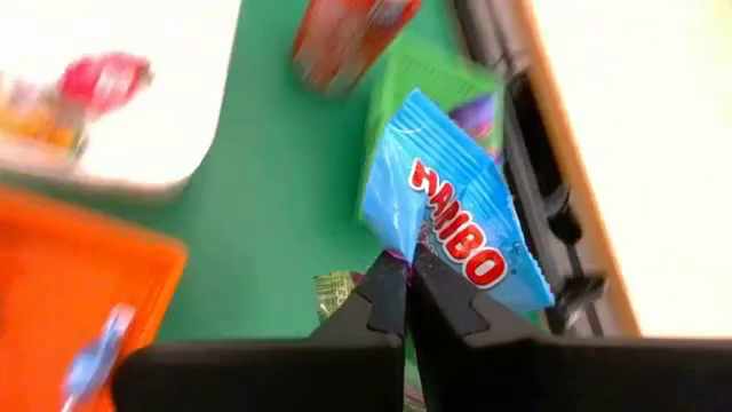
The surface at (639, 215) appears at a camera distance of 467 millimeters.
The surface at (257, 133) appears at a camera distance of 284 millimeters.
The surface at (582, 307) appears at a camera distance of 365 millimeters.
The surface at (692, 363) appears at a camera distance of 34 millimeters.
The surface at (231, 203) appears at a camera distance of 265 millimeters.
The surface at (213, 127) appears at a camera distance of 190 millimeters.
